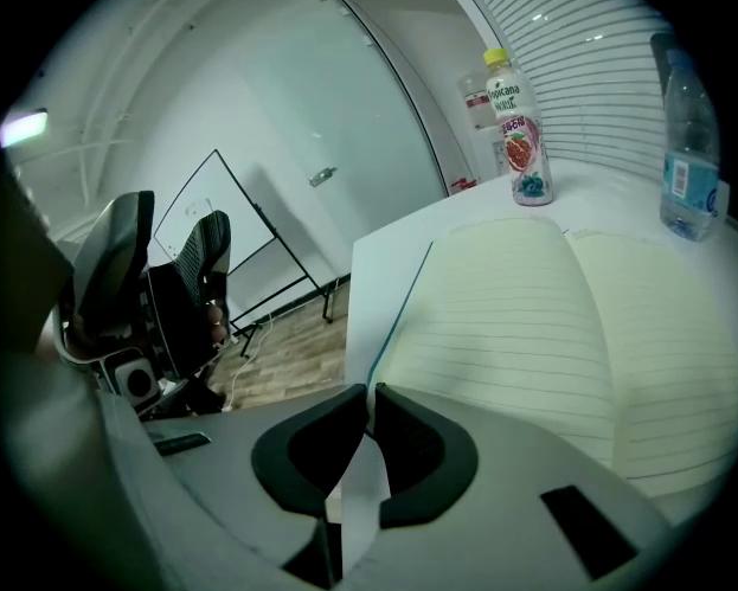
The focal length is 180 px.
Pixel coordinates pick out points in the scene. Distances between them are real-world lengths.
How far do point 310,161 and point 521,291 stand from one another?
1.47m

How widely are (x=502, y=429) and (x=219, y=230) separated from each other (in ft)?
0.66

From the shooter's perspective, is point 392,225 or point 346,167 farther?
point 346,167

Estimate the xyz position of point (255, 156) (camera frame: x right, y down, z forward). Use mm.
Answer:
(-983, -1185, 1153)

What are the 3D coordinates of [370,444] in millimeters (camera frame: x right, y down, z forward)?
(0, 110, 110)

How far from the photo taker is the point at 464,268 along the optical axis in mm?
170

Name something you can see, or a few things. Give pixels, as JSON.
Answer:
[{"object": "juice bottle", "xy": [520, 134]}, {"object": "office chair", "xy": [122, 288]}, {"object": "water bottle", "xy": [688, 146]}]

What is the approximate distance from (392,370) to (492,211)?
0.870 ft

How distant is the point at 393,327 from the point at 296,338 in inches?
66.63

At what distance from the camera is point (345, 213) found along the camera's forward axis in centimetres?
132.6

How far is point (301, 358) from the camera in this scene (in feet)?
4.62

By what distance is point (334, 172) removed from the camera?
3.722ft

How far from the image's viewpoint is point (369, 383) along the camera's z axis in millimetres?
133

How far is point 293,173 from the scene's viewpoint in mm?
1290

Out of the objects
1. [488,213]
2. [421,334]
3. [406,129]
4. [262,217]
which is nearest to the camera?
[421,334]

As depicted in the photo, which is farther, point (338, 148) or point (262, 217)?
point (262, 217)

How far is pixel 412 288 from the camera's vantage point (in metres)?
0.19

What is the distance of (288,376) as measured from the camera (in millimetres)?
1319
